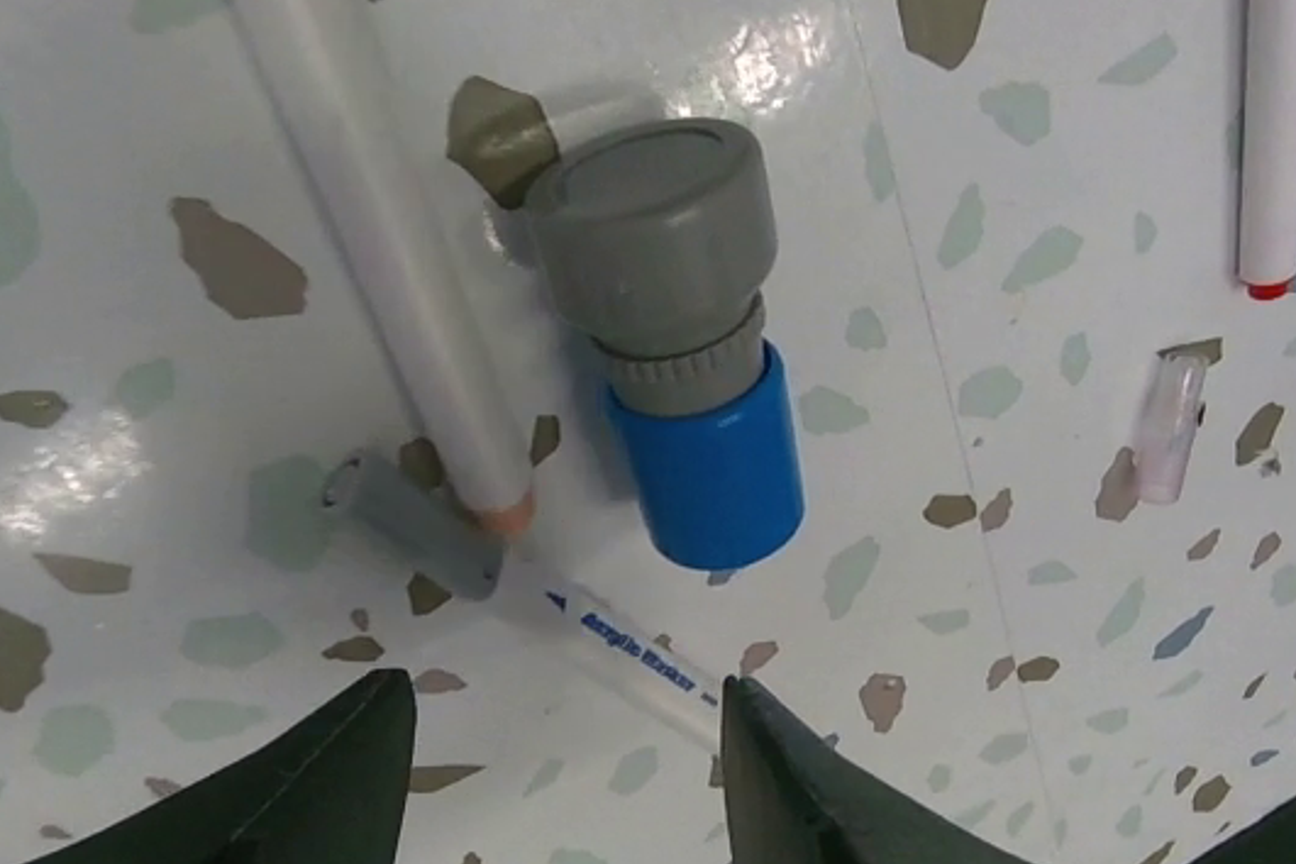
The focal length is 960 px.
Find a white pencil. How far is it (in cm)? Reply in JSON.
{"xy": [372, 203], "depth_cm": 13.1}
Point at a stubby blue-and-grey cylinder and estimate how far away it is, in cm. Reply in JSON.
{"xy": [674, 325], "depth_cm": 12.5}
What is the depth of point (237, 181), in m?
0.126
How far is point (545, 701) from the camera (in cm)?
19.2
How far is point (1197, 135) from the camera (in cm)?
17.3
